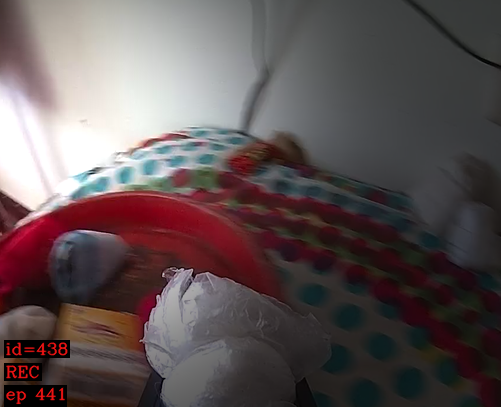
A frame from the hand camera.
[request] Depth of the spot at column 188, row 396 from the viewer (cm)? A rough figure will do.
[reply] It's 8 cm away.
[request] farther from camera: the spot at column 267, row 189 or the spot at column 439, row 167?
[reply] The spot at column 267, row 189, I'd say.
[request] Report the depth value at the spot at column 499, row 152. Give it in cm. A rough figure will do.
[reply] Approximately 25 cm.
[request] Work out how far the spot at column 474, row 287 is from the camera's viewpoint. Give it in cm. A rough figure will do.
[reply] The depth is 26 cm.
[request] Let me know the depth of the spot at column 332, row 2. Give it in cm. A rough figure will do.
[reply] Maybe 26 cm.
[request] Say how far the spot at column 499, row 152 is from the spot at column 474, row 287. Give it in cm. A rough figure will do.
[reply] I'd say 12 cm.
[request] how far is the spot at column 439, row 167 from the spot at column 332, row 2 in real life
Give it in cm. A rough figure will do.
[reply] Around 16 cm, point to point.
